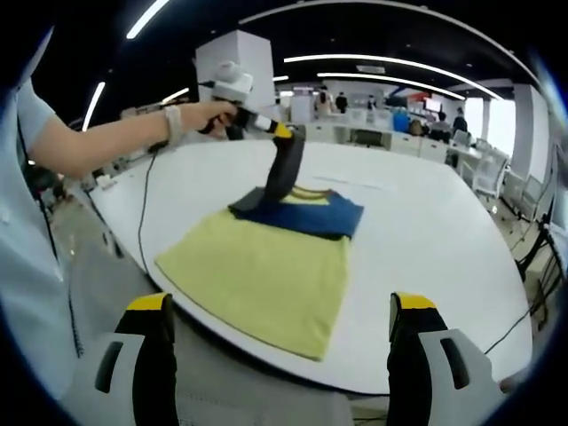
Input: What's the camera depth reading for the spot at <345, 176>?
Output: 25.8 inches.
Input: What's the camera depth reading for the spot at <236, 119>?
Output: 11.8 inches.
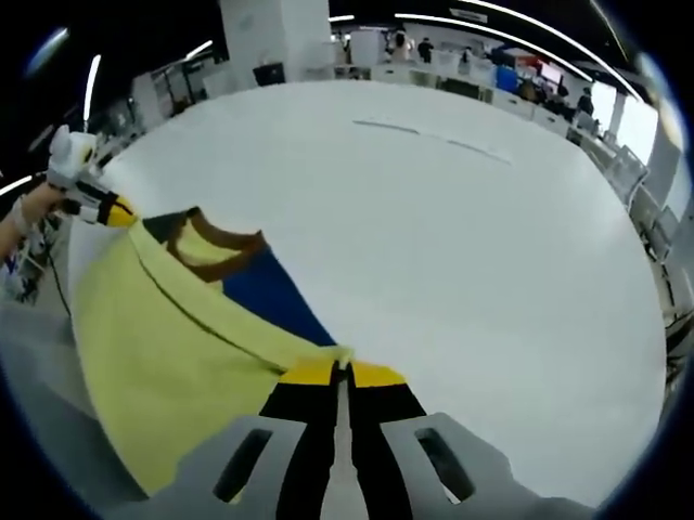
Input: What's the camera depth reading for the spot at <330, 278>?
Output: 6.5 inches.
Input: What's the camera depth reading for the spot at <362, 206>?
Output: 8.4 inches.
